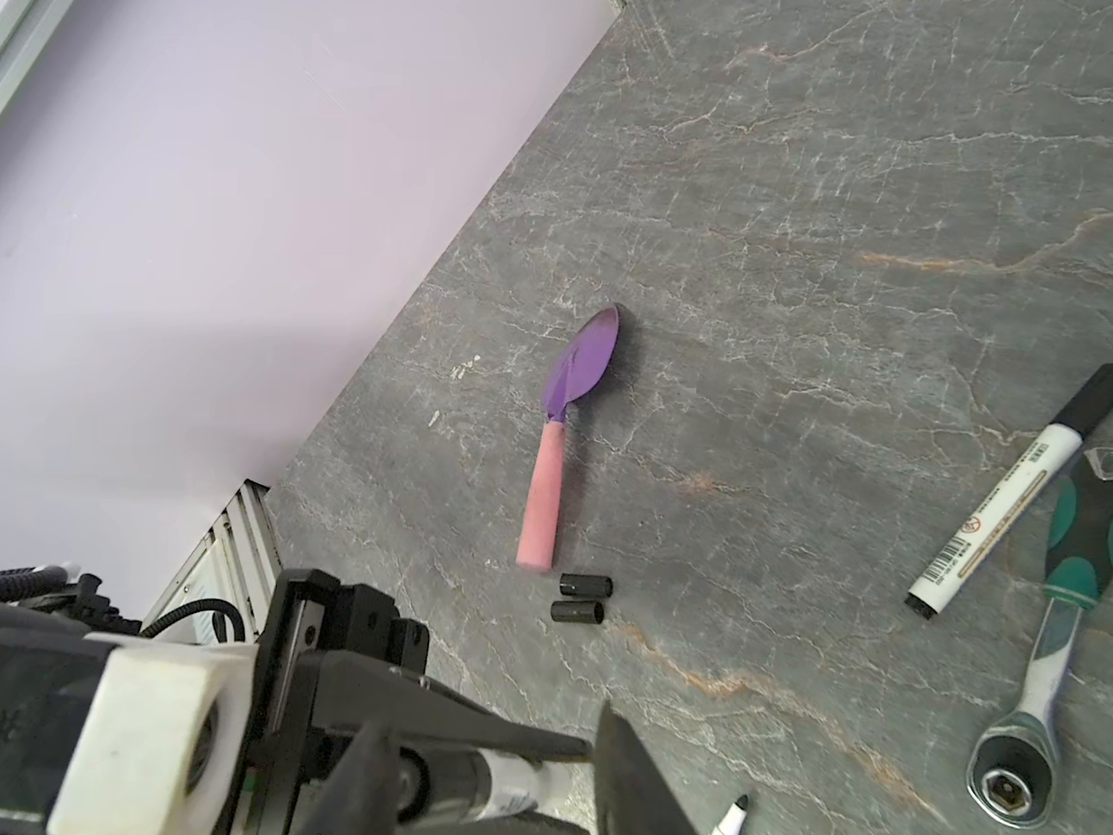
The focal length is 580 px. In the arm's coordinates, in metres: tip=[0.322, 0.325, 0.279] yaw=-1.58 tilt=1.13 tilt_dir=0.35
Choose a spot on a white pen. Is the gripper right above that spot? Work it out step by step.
White pen: at (739, 809)
Going straight down, the gripper lands at: (819, 788)
Gap right in the image: about -0.038 m
Gap up in the image: about -0.009 m
Image right, in the arm's axes = (cos(yaw), sin(yaw)) = (cos(-1.58), sin(-1.58)) = (-0.009, -1.000)
Image up, in the arm's axes = (-sin(yaw), cos(yaw)) = (1.000, -0.009)
Move = gap right * image right + gap up * image up = -0.038 * (-0.009, -1.000) + (-0.009) * (1.000, -0.009) = (-0.009, 0.038) m
Goal = tip + move = (0.322, 0.325) + (-0.009, 0.038) = (0.313, 0.363) m
Length of the move = sqrt((-0.009)^2 + 0.038^2) = 0.039 m
Lined up (within 0.02 m)? 0.039 >= 0.02, so no
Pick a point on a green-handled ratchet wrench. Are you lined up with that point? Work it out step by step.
Green-handled ratchet wrench: at (1095, 518)
Going straight down, the gripper lands at: (819, 788)
Gap right in the image: about 0.132 m
Gap up in the image: about 0.089 m
Image right, in the arm's axes = (cos(yaw), sin(yaw)) = (cos(-1.58), sin(-1.58)) = (-0.009, -1.000)
Image up, in the arm's axes = (-sin(yaw), cos(yaw)) = (1.000, -0.009)
Move = gap right * image right + gap up * image up = 0.132 * (-0.009, -1.000) + 0.089 * (1.000, -0.009) = (0.088, -0.133) m
Goal = tip + move = (0.322, 0.325) + (0.088, -0.133) = (0.410, 0.192) m
Length of the move = sqrt(0.088^2 + (-0.133)^2) = 0.159 m
Lined up (within 0.02 m)? 0.159 >= 0.02, so no
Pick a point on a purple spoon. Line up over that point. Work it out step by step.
Purple spoon: at (579, 368)
Going straight down, the gripper lands at: (819, 788)
Gap right in the image: about -0.096 m
Gap up in the image: about 0.258 m
Image right, in the arm's axes = (cos(yaw), sin(yaw)) = (cos(-1.58), sin(-1.58)) = (-0.009, -1.000)
Image up, in the arm's axes = (-sin(yaw), cos(yaw)) = (1.000, -0.009)
Move = gap right * image right + gap up * image up = -0.096 * (-0.009, -1.000) + 0.258 * (1.000, -0.009) = (0.259, 0.094) m
Goal = tip + move = (0.322, 0.325) + (0.259, 0.094) = (0.581, 0.419) m
Length of the move = sqrt(0.259^2 + 0.094^2) = 0.276 m
Lined up before moving (within 0.02 m)? 0.276 >= 0.02, so no
